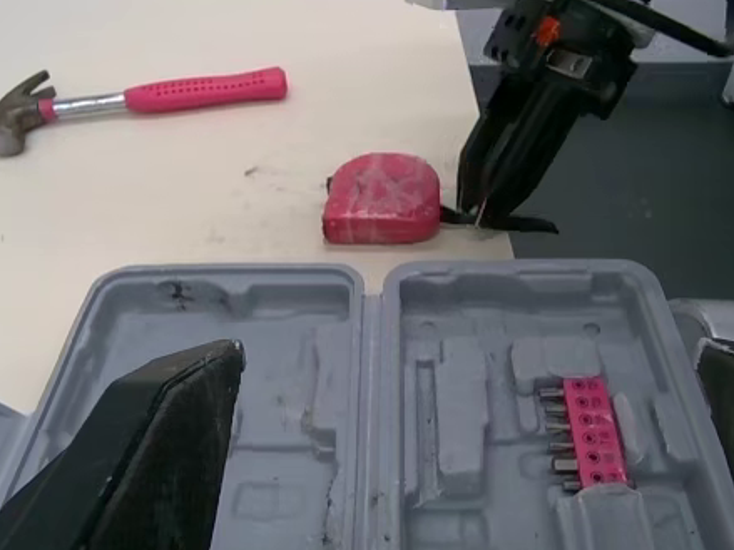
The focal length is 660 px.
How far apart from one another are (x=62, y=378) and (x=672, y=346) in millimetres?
238

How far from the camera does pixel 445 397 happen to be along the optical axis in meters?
0.246

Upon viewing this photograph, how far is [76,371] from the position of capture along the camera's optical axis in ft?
0.881

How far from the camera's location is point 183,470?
0.076 meters

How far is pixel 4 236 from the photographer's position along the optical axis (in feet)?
1.156

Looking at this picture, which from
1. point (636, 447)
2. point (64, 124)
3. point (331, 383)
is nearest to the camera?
point (636, 447)

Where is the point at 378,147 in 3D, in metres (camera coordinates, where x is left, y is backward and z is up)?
(-0.008, -0.392, 0.074)

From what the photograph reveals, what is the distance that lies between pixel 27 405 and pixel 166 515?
23.5cm

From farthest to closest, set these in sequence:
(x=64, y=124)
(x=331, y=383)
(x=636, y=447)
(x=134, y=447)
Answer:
1. (x=64, y=124)
2. (x=331, y=383)
3. (x=636, y=447)
4. (x=134, y=447)

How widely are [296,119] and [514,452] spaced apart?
0.261 metres

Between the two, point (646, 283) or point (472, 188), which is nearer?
point (646, 283)

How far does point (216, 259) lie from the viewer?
0.331m

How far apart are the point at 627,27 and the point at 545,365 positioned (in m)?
0.138

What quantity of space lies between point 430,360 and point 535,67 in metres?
0.130

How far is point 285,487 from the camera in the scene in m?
0.234

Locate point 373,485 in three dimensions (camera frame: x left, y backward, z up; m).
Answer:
(-0.003, -0.223, -0.072)

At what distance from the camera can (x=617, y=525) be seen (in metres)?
0.205

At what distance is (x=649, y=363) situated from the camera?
25.1cm

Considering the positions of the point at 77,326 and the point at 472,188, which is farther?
the point at 472,188

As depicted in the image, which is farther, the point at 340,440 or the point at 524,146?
the point at 524,146

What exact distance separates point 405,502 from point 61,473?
17.2cm

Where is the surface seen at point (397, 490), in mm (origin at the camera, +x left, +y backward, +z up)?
(-10, -218, -72)

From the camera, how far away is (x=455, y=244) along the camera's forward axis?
328mm
